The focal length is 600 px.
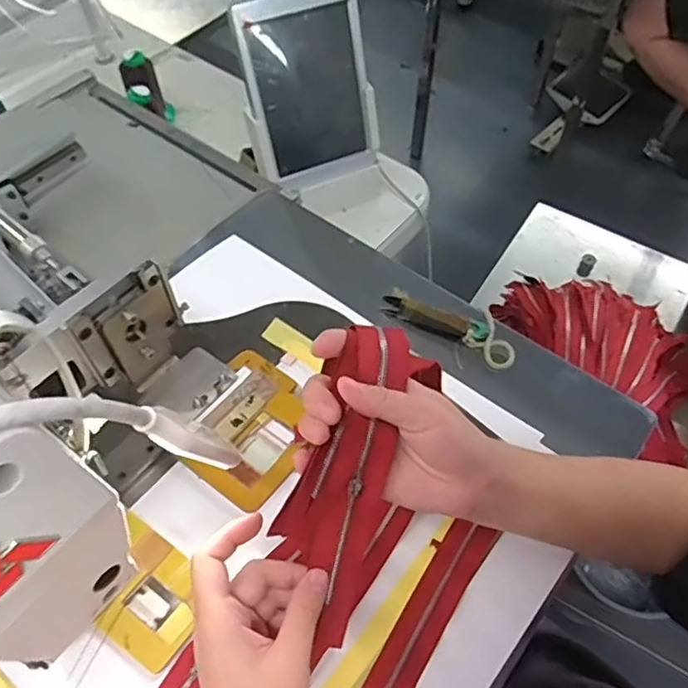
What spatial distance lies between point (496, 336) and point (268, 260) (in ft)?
0.79

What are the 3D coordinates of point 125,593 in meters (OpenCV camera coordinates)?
(-0.156, 0.179, 0.420)

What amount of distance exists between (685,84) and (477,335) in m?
1.62

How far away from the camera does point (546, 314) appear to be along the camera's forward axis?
814mm

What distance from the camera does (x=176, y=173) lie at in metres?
0.72

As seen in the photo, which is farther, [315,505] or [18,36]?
[18,36]

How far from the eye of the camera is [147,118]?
765 mm

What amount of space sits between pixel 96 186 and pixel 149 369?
0.26 meters

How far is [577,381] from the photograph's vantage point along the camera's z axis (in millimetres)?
533

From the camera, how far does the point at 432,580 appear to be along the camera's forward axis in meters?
0.44

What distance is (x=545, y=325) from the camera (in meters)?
0.81

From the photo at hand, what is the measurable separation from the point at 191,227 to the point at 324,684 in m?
0.48

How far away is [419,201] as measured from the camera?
85.4 cm

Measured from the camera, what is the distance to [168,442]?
0.973 ft

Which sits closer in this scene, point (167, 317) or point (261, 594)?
point (261, 594)

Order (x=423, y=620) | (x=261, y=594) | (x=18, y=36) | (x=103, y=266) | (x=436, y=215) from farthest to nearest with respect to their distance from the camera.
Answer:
1. (x=436, y=215)
2. (x=18, y=36)
3. (x=103, y=266)
4. (x=423, y=620)
5. (x=261, y=594)

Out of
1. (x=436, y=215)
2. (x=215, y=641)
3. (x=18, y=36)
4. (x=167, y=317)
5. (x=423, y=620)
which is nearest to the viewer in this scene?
(x=215, y=641)

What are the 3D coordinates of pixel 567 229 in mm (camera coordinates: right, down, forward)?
(381, -191, 1033)

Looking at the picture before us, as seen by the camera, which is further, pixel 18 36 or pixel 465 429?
pixel 18 36

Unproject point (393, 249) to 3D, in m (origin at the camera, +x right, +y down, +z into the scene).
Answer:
(0.070, -0.127, 0.851)

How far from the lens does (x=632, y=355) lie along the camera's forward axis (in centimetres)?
78.6

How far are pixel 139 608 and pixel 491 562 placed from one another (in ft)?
0.84

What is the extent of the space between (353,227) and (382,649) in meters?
0.57
